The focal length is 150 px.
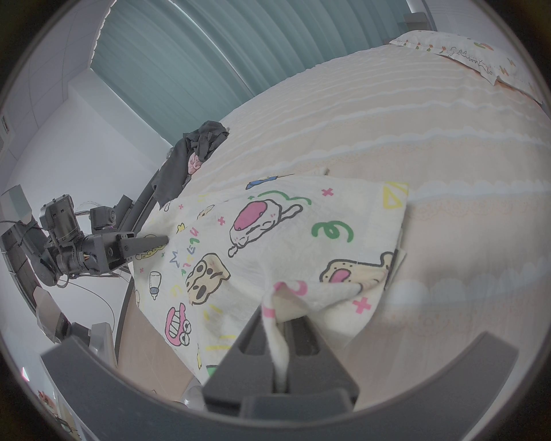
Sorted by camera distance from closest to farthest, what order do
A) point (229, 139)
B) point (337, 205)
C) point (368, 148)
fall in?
point (337, 205) < point (368, 148) < point (229, 139)

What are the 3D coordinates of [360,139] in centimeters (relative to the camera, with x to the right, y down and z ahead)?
(10.4, -9.9, 15.1)

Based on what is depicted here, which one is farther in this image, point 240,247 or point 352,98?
point 352,98

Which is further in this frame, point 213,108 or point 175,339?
point 213,108

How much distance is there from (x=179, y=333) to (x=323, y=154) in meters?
0.266

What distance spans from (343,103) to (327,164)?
0.171 meters

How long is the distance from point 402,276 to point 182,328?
0.650ft

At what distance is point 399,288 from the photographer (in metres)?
0.069

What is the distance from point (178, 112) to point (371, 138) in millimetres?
2334

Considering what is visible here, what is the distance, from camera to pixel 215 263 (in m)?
0.126

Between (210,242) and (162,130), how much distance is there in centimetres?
269.1

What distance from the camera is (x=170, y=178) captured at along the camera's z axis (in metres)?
0.486

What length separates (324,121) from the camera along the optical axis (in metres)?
0.211

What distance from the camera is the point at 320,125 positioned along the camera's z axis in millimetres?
213

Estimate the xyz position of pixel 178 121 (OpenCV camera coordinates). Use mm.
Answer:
(-1335, -1376, 1582)

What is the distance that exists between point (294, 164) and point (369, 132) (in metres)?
0.107

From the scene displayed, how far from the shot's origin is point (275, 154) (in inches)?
9.28

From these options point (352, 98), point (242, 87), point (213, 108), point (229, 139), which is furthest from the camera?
point (213, 108)

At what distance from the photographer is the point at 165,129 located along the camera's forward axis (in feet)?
5.628

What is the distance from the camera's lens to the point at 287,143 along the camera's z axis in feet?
0.773

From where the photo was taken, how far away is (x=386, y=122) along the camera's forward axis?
5.50 inches

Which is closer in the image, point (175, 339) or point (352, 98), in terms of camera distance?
point (175, 339)

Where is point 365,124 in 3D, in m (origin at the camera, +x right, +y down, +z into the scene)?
(0.121, -0.129, 0.159)
